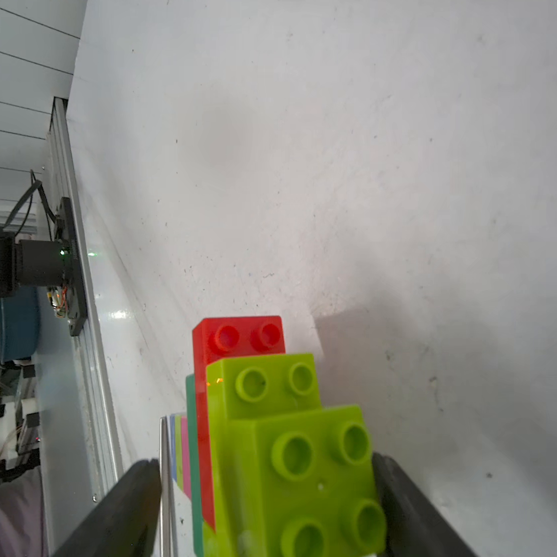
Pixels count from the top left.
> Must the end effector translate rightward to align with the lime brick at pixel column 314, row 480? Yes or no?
yes
